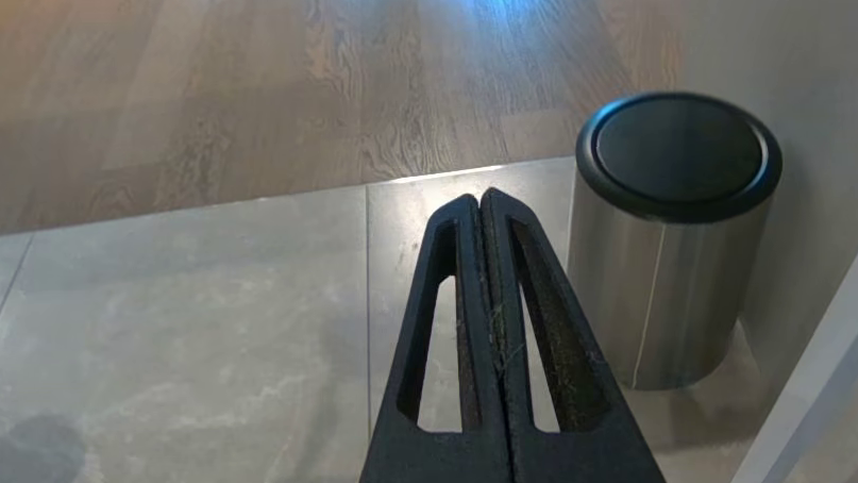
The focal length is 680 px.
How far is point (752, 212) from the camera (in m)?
0.639
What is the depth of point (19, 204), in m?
1.192
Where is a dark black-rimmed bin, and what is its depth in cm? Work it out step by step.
Pixel: (675, 153)
Opposite edges: (572, 212), (751, 267)
Apparent span = √((751 − 572)² + (267 − 212)²) = 187 px
Actual span ≈ 19.3 cm
Depth = focal length × actual span / apparent span = 680 × 19.3 / 187 = 70.2 cm
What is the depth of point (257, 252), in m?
1.048
